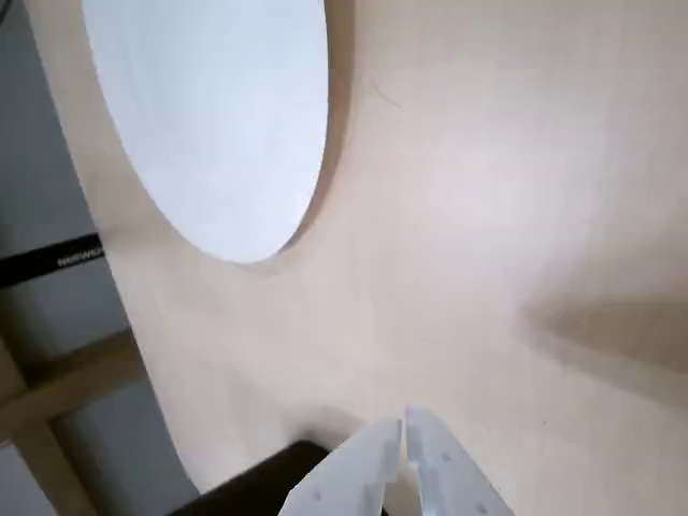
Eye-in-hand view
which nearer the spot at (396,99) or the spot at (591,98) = spot at (591,98)
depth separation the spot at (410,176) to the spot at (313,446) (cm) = 9.2
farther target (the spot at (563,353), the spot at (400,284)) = spot at (400,284)
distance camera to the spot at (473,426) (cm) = 13.7
